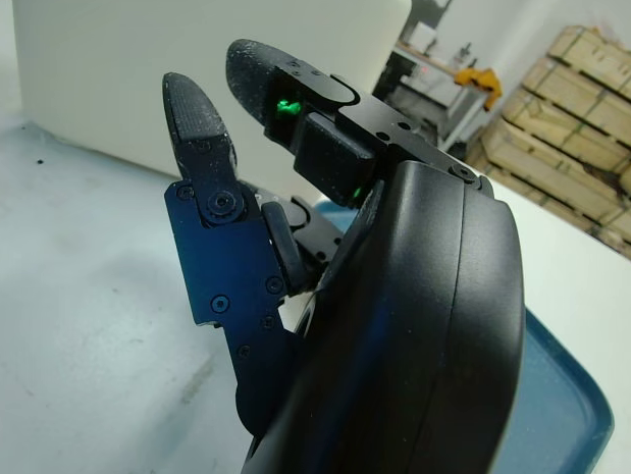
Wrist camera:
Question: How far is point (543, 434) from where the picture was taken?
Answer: Around 22.3 cm.

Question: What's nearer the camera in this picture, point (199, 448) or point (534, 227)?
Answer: The nearer one is point (199, 448).

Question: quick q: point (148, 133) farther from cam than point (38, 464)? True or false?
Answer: true

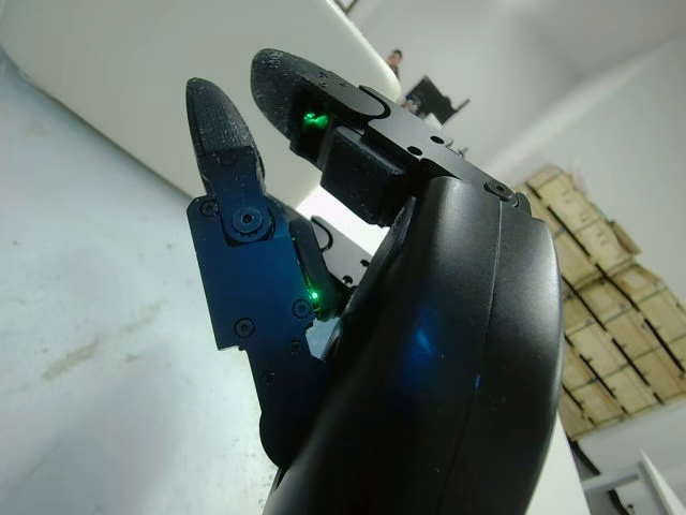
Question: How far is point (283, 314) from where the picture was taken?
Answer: Around 7.2 cm.

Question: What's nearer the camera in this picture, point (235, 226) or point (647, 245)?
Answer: The nearer one is point (235, 226).

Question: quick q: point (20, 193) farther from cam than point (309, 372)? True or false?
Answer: true

